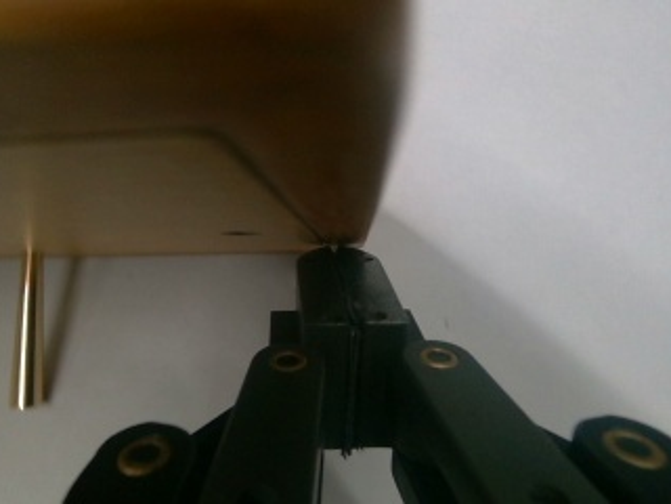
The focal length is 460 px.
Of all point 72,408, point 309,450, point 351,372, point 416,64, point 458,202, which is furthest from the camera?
point 416,64

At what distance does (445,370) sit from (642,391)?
0.07 metres

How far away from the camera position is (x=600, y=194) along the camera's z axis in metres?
0.14

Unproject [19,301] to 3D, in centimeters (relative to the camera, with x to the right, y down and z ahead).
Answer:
(-9.7, 1.5, 13.1)

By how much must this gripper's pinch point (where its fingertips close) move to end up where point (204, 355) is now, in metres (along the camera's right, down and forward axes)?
(-0.035, 0.022, 0.009)

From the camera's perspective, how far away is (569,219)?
0.449ft

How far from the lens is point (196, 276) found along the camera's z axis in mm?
133

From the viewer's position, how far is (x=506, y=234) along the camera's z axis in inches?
5.32

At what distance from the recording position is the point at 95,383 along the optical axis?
4.70 inches

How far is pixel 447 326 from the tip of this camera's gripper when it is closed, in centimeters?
3.5

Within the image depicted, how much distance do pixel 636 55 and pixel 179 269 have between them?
0.557 feet

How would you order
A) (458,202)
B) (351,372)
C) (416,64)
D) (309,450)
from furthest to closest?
(416,64), (458,202), (351,372), (309,450)

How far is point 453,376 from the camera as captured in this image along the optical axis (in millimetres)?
70

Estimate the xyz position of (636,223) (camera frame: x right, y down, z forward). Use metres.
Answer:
(0.084, -0.008, 0.135)

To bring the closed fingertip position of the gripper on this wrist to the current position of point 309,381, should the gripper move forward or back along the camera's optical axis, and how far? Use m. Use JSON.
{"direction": "back", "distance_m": 0.045}

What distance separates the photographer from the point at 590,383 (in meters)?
0.12

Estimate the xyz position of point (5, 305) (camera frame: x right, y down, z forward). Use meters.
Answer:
(-0.101, 0.016, 0.131)

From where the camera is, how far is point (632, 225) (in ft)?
0.44

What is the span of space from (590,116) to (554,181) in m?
0.03

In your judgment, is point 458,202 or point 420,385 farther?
point 458,202

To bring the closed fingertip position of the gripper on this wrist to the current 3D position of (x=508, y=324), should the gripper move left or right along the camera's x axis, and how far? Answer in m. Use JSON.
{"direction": "right", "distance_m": 0.046}

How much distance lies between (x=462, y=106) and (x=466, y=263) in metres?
0.06

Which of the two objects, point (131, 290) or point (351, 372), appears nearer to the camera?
point (351, 372)

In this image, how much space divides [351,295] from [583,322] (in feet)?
0.23

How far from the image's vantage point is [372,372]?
0.08m

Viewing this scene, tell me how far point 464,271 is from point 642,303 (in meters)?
0.04

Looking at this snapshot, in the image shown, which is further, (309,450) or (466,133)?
(466,133)
